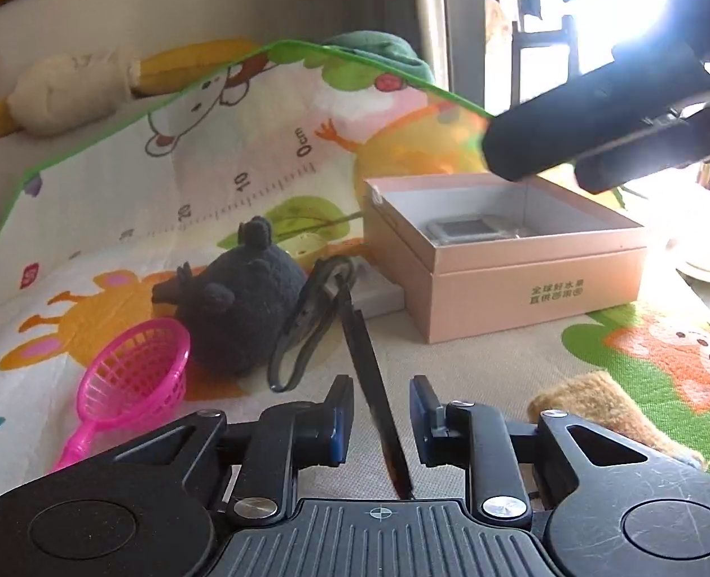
Q1. Report the depth value at the spot at pixel column 697, row 379. Give it in cm. Just the number.
A1. 21.2

Q2. What's the camera depth reading for the spot at pixel column 452, row 444 (cm)? Just the number.
A2. 9.2

Q3. I need to know: is the spot at pixel column 111, row 399 nearer the camera than the spot at pixel column 635, row 296 is?
A3. Yes.

Q4. Give me the depth of the spot at pixel column 42, row 210. Give it in cm. Just the number.
A4. 61.2

